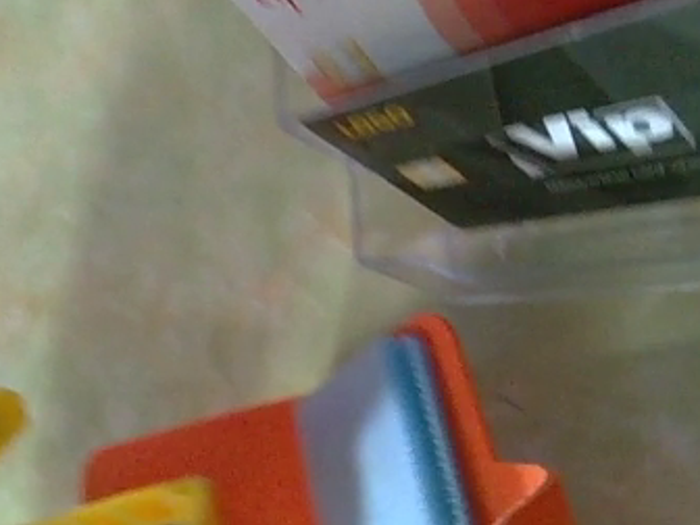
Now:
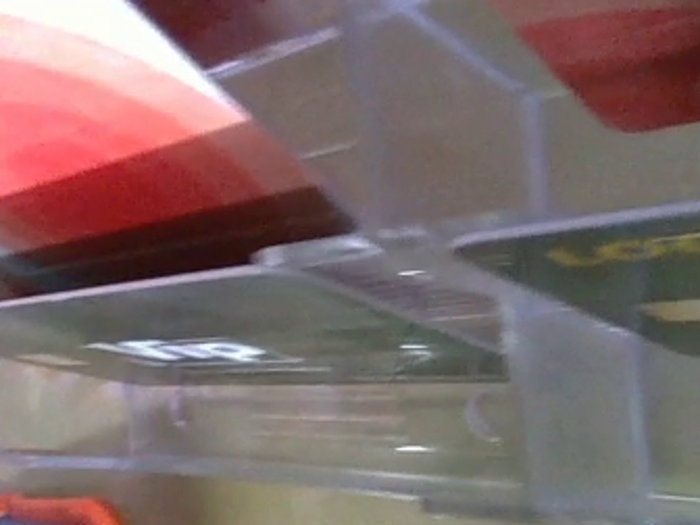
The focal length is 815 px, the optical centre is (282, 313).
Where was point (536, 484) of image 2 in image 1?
out of view
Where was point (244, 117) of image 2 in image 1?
out of view
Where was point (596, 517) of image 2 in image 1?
out of view
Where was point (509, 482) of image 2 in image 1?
out of view
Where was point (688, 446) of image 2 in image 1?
out of view
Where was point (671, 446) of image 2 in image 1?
out of view
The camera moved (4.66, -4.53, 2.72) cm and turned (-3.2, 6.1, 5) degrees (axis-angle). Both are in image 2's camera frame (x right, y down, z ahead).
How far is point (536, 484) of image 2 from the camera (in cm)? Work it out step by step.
In image 1: out of view, so can't triangulate
Depth ≈ 10.7 cm
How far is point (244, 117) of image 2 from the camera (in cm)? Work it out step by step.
In image 1: out of view, so can't triangulate
Depth ≈ 6.7 cm
